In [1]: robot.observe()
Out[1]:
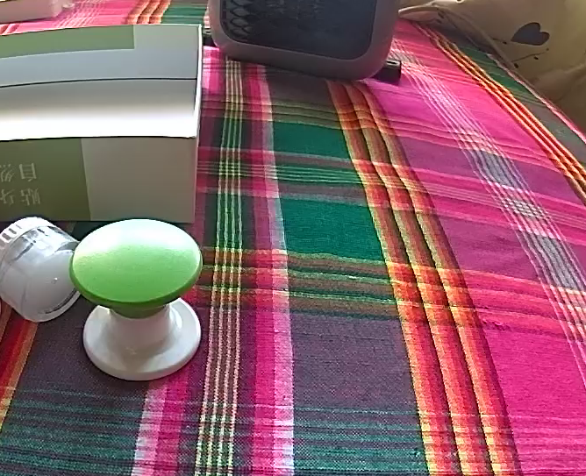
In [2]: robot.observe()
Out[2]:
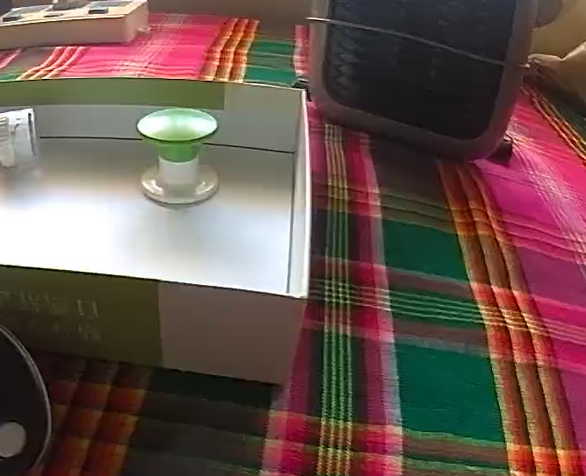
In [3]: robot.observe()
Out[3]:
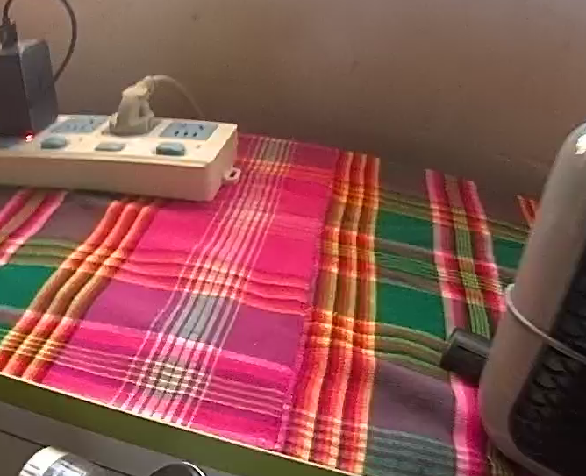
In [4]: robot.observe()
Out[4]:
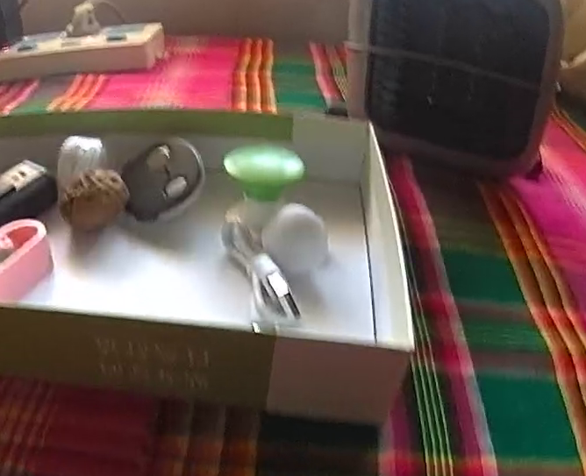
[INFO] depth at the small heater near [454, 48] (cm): 27
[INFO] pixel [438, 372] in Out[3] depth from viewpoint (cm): 23
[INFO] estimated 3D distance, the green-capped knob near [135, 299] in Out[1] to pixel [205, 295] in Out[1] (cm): 5
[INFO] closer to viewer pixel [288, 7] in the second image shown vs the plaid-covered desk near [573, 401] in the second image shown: plaid-covered desk near [573, 401] in the second image shown
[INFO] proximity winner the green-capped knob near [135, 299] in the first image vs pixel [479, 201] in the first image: green-capped knob near [135, 299] in the first image
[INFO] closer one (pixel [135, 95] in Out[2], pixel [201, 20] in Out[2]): pixel [135, 95] in Out[2]
